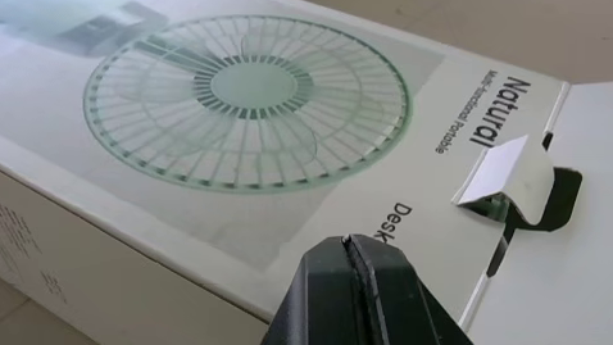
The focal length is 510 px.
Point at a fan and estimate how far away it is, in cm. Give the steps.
Pixel: (222, 103)
Endpoints: (85, 103), (409, 103)
Size in the image = 409 − 85 = 324 px
Physical size ≈ 10.5 cm
Distance = focal length × physical size / size in the image = 510 × 10.5 / 324 = 16.5 cm
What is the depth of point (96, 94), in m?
0.163
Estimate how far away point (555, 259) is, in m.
0.127
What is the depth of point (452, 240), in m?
0.129
